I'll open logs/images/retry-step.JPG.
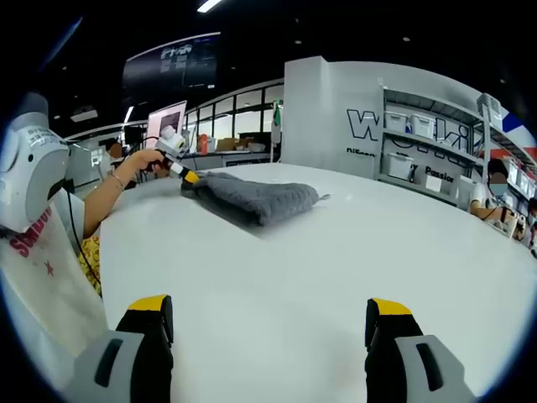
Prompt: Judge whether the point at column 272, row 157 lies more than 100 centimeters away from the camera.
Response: yes

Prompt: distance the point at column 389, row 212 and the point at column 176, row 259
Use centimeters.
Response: approximately 48 centimeters

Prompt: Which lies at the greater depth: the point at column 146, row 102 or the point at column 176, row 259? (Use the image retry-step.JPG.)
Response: the point at column 146, row 102

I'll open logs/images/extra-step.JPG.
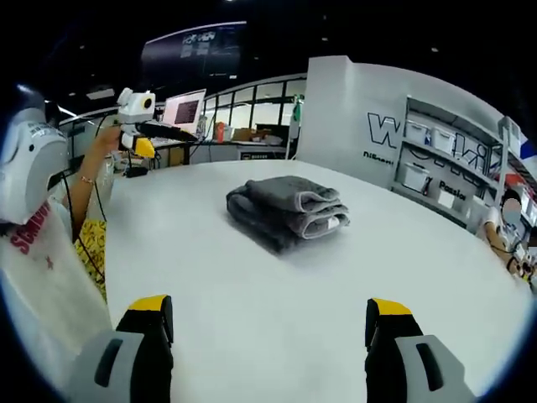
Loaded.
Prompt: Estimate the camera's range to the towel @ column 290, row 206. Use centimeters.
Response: approximately 25 centimeters

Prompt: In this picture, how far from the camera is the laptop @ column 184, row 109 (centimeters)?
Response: approximately 69 centimeters

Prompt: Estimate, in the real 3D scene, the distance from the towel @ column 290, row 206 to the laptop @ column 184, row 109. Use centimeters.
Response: approximately 82 centimeters

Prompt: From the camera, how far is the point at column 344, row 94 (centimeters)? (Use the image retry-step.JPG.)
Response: approximately 201 centimeters

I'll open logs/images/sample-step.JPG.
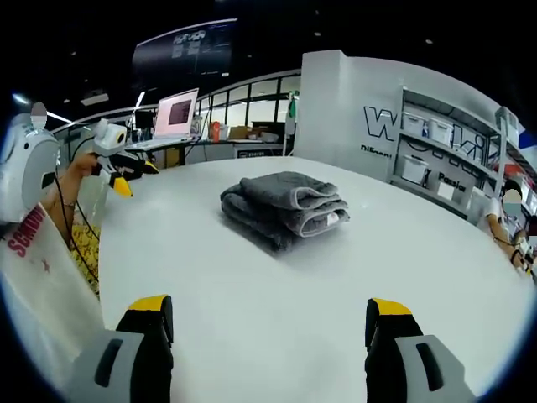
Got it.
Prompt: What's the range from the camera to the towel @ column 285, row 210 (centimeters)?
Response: approximately 25 centimeters

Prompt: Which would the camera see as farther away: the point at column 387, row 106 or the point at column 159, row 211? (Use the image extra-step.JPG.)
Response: the point at column 387, row 106

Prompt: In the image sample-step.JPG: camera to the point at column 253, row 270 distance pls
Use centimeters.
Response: approximately 21 centimeters

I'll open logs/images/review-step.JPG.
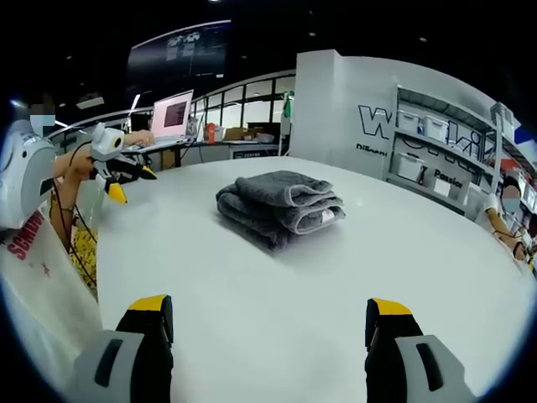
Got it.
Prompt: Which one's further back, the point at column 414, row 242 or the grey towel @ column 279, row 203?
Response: the point at column 414, row 242

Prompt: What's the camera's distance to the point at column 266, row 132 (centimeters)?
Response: approximately 310 centimeters

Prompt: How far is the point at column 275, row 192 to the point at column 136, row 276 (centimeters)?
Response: approximately 22 centimeters

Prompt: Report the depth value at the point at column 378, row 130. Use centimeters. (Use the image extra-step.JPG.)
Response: approximately 192 centimeters

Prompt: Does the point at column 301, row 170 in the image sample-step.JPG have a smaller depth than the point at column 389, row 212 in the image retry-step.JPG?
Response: no

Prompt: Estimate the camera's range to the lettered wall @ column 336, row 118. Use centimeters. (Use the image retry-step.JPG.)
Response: approximately 223 centimeters

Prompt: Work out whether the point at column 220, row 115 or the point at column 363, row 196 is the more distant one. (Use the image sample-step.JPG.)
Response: the point at column 220, row 115

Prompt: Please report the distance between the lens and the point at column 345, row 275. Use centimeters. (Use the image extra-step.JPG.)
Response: approximately 22 centimeters

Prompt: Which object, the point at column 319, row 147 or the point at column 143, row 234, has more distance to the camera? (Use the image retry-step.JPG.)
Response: the point at column 319, row 147

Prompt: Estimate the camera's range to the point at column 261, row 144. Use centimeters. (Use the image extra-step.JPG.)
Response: approximately 249 centimeters

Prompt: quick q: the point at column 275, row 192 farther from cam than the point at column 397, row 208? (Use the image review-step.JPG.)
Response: no

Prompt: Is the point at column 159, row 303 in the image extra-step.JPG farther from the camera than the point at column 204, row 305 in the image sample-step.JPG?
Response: no

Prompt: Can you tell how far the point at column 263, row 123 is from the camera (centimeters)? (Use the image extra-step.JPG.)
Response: approximately 391 centimeters

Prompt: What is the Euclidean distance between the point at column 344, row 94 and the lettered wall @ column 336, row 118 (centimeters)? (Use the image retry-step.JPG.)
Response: approximately 43 centimeters

